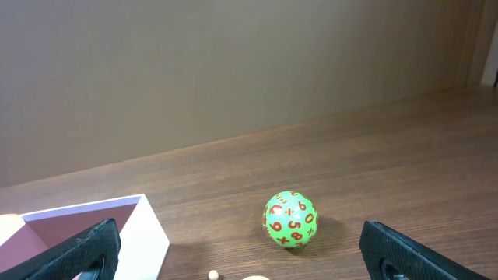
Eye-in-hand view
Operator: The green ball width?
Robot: 6.0 cm
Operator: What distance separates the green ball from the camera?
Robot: 27.7 cm
